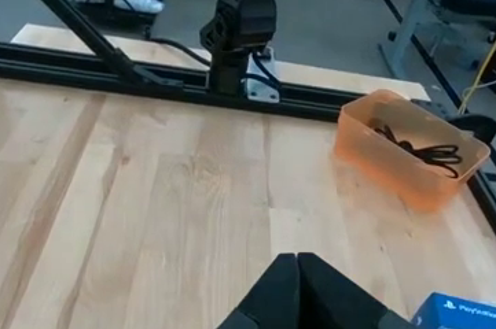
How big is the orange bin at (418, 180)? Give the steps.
Actual size ~ 18.5 cm
Opposite edges: (346, 105), (461, 185)
Size in the image = sqrt((461 - 346)**2 + (185 - 105)**2) = 140 px
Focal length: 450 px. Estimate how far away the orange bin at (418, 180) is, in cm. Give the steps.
Distance from the camera = focal length * actual size / size in the image = 450 * 18.5 / 140 = 59.5 cm
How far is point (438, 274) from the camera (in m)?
0.51
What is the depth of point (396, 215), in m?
0.57
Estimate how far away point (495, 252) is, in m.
0.55
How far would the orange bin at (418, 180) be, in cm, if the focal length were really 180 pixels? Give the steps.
Distance from the camera = focal length * actual size / size in the image = 180 * 18.5 / 140 = 23.8 cm
